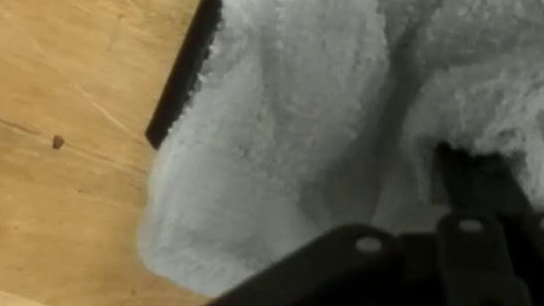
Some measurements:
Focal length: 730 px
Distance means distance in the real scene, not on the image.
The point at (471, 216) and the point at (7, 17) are 24.2cm apart.
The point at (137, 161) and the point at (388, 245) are 22.6cm apart.
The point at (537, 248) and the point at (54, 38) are 24.3cm apart.
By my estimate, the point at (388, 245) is 11.5cm from the camera.
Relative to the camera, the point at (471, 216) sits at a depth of 12.1cm.
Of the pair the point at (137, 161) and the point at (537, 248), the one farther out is the point at (137, 161).
